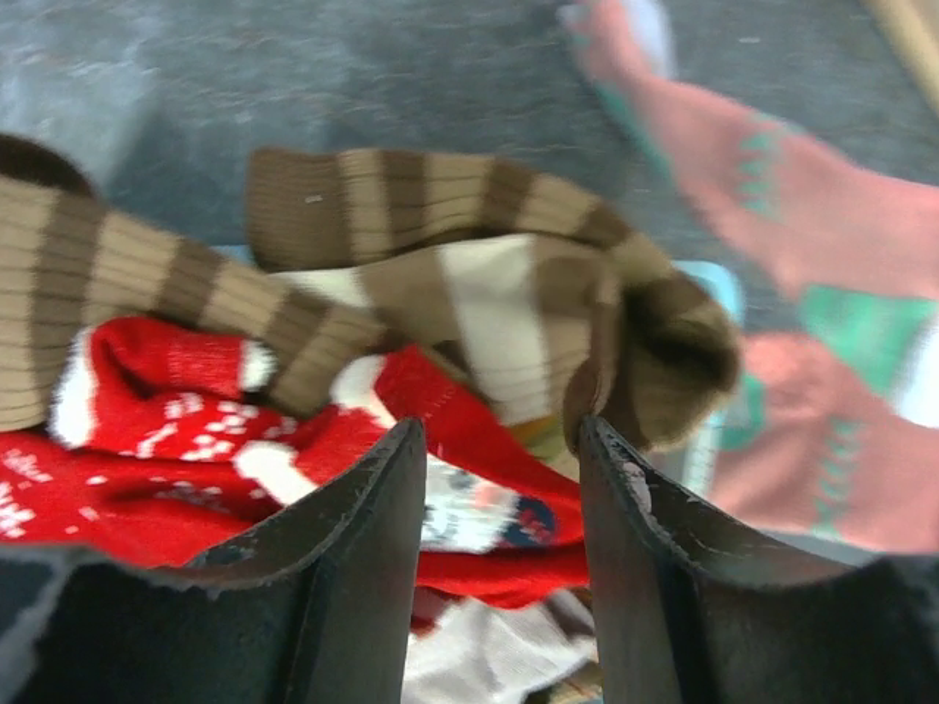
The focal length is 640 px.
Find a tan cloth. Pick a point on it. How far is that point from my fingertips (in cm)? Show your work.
Where the fingertips would meet: at (500, 433), depth ≈ 14.9 cm
Tan cloth: at (34, 264), depth ≈ 13.8 cm
Ahead = object depth − fingertip depth = 13.8 − 14.9 = -1.1 cm
Right of the fingertips ≈ -10.2 cm
Down from the fingertips ≈ -3.8 cm
Distance = √(ahead² + right² + down²) = √((-1.1)² + (-10.2)² + (-3.8)²) = 10.9 cm
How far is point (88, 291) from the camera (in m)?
0.15
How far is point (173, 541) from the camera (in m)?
0.17
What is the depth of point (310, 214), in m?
0.15
